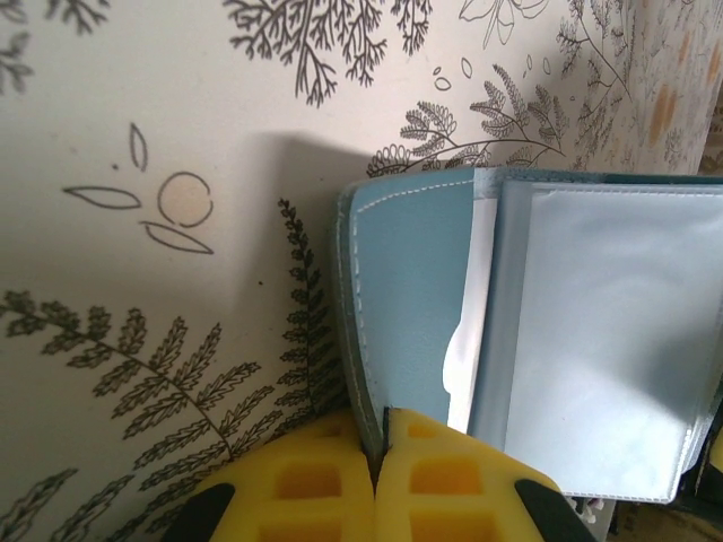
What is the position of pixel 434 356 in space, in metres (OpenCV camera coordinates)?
(0.017, 0.021, 0.112)

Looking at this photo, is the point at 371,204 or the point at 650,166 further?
the point at 650,166

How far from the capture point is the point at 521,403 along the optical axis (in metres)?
0.129

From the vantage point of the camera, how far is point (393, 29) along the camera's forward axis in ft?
0.256

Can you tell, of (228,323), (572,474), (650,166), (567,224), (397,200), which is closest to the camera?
(228,323)

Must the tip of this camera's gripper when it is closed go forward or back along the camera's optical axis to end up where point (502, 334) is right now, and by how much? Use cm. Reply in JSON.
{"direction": "forward", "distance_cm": 3.0}

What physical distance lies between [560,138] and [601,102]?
44mm

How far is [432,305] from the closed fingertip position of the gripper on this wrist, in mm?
32

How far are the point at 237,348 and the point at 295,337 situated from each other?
0.038 feet

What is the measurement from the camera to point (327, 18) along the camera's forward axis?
0.067m

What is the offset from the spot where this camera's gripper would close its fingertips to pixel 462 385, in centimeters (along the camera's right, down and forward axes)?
(2.6, -0.2, 3.3)

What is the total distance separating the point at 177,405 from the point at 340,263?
0.033m

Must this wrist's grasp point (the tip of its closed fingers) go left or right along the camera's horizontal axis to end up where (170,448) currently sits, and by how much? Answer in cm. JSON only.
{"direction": "left", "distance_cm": 3.0}

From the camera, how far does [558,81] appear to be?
0.461 feet

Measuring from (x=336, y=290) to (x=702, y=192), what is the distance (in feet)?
0.318

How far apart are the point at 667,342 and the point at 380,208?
0.099m

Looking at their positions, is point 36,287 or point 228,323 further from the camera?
point 228,323

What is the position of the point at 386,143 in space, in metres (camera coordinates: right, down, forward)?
(0.004, -0.024, 0.084)

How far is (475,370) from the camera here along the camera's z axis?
13.0 cm

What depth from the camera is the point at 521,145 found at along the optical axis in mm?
130

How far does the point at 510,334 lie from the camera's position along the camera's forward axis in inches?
4.84

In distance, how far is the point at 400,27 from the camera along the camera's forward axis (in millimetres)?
79

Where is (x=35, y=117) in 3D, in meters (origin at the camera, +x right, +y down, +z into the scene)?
(-0.033, -0.015, 0.043)

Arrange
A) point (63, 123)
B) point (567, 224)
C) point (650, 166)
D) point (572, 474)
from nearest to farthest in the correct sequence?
1. point (63, 123)
2. point (567, 224)
3. point (572, 474)
4. point (650, 166)

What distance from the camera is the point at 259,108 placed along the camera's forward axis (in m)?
0.062

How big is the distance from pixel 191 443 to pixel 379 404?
1.34 inches
